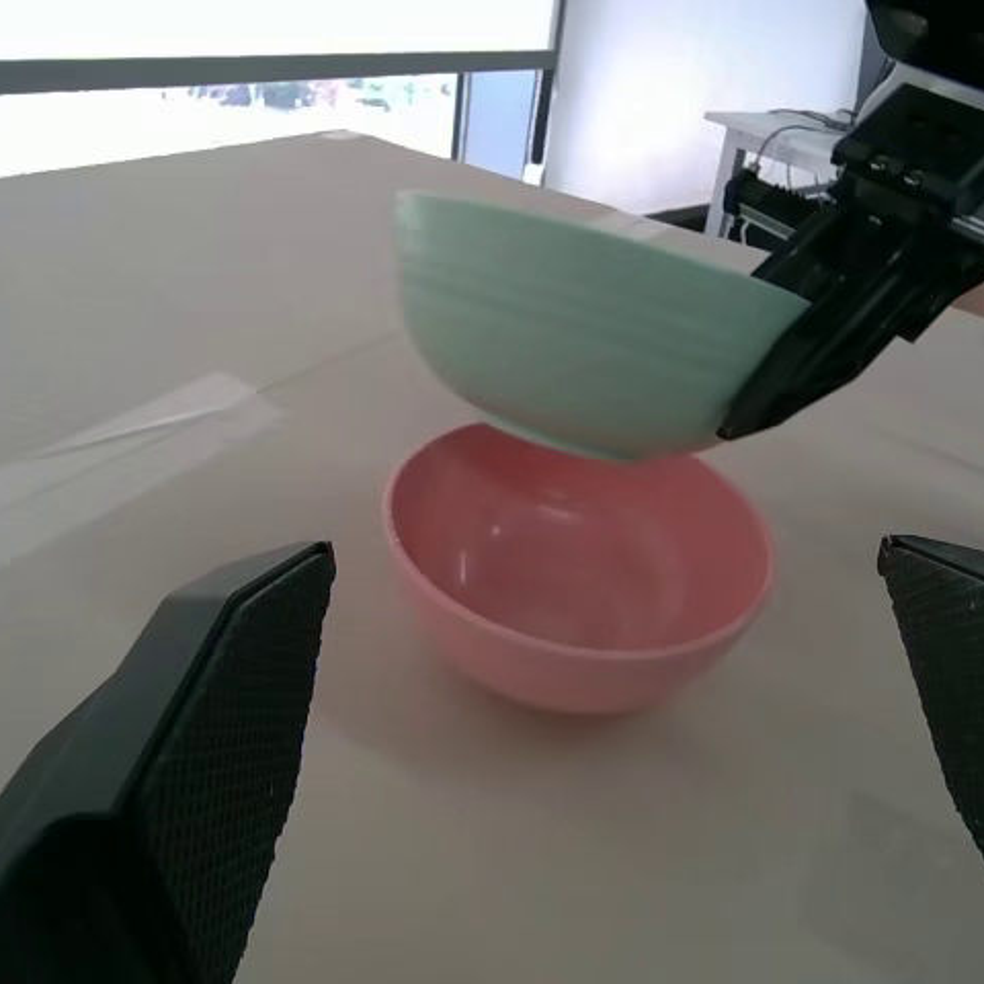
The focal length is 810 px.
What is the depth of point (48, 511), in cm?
32.7
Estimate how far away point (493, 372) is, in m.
0.211
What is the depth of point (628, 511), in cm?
32.8
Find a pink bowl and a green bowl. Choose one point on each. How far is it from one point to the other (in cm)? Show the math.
Pink bowl: at (579, 585), depth: about 32.0 cm
Green bowl: at (597, 343), depth: about 19.9 cm
Difference in the image plane: about 7.3 cm
Depth difference = 32.0 - 19.9 = 12.1 cm
Total distance = sqrt(difference in the image plane^2 + depth difference^2) = sqrt(7.3^2 + 12.1^2) = 14.1 cm
